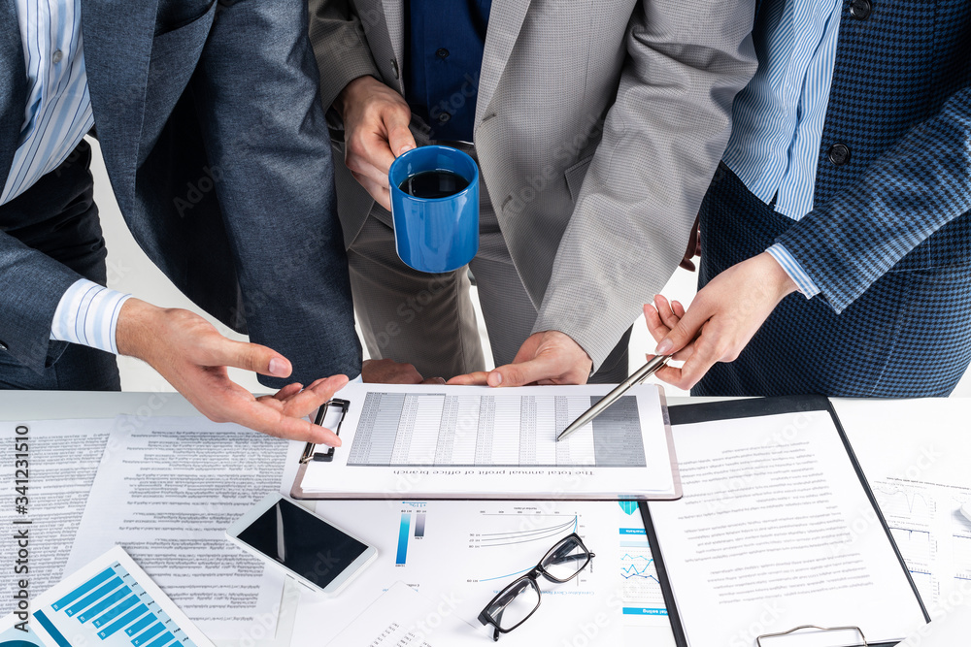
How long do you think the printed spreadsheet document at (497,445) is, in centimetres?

30 cm

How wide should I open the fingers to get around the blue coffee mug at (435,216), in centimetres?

7 cm

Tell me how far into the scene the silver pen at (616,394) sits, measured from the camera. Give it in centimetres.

81 cm

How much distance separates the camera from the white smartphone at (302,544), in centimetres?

77 cm

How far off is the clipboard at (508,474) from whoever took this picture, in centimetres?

76 cm

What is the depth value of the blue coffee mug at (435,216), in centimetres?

80 cm

